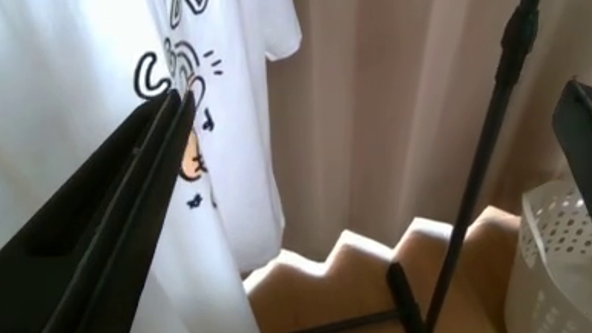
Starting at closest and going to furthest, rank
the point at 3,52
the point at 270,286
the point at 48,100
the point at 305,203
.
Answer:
the point at 3,52
the point at 48,100
the point at 305,203
the point at 270,286

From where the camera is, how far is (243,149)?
27.88 inches

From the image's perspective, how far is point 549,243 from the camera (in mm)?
1182

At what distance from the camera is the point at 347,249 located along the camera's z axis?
1.34 m

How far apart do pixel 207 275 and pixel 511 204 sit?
1.00 meters

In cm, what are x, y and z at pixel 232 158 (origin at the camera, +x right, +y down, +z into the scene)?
(-8.4, -1.2, 70.1)

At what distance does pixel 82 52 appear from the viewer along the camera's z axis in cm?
36.2

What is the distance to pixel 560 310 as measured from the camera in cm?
87.3

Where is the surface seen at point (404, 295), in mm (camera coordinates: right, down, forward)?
(262, 305, 1210)

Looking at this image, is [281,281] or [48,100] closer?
[48,100]

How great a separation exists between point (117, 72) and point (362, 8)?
48.4cm

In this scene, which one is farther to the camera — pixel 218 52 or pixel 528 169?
pixel 528 169

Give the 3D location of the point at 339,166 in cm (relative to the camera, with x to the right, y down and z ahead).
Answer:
(9.5, -0.2, 105.5)

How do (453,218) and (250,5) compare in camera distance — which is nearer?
(250,5)

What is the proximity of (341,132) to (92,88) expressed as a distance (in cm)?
63.6

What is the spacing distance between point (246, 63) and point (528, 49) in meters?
0.33

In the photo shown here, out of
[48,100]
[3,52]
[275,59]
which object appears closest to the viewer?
[3,52]

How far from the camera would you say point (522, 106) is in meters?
1.04

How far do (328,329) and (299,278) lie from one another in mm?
157

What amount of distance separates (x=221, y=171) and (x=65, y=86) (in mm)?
352

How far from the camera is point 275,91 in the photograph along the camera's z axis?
0.84 m

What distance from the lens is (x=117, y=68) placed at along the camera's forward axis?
0.39 m

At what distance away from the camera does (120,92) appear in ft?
1.32
